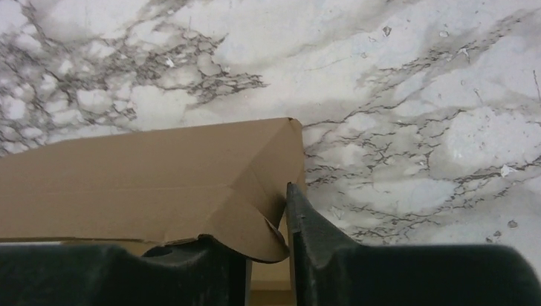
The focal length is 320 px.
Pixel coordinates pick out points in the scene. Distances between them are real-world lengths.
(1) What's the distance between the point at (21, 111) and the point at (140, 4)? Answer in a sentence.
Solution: The distance is about 16.0 cm.
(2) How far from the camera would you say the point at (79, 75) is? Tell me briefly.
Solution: Looks like 31.0 cm.
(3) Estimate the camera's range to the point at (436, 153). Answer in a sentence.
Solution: Its depth is about 23.1 cm.
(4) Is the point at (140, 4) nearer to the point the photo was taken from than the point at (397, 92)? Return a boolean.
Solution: false
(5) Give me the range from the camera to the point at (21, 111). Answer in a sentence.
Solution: The point at (21, 111) sits about 32.4 cm away.
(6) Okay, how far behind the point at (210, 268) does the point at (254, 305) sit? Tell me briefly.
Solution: Approximately 17.7 cm.
